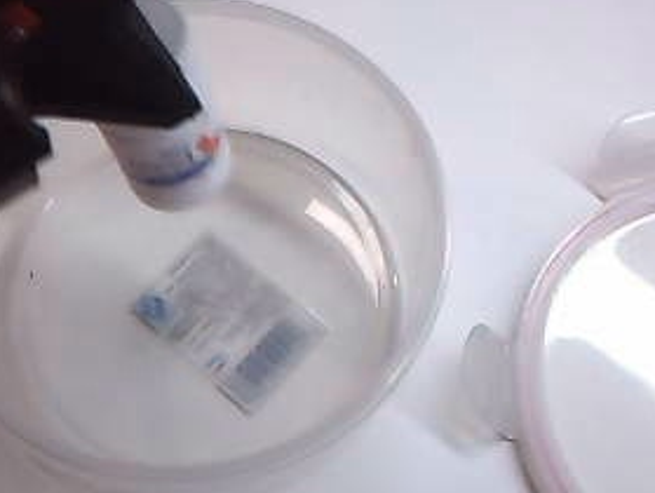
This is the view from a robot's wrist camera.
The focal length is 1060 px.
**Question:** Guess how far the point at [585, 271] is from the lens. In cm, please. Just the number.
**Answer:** 37.8

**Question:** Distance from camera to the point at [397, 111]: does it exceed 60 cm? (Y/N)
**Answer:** N

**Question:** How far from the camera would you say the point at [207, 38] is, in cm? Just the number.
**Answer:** 35.5

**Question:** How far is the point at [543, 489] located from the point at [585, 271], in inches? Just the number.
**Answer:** 3.1

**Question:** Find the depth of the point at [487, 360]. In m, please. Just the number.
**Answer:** 0.366

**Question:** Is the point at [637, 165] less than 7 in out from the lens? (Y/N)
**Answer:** N

